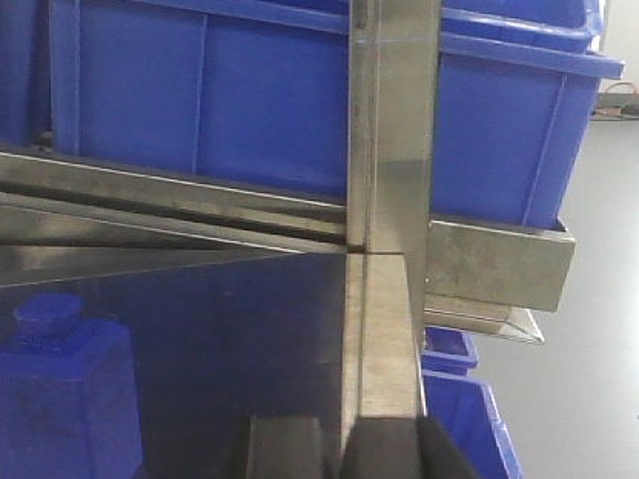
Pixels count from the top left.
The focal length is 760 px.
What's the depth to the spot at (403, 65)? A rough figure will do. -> Approximately 21 in
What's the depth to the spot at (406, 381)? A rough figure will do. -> Approximately 16 in
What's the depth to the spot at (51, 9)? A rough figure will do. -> Approximately 24 in
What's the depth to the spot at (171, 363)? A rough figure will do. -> Approximately 17 in
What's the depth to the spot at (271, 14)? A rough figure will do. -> Approximately 23 in
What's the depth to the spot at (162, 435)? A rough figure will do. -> Approximately 14 in
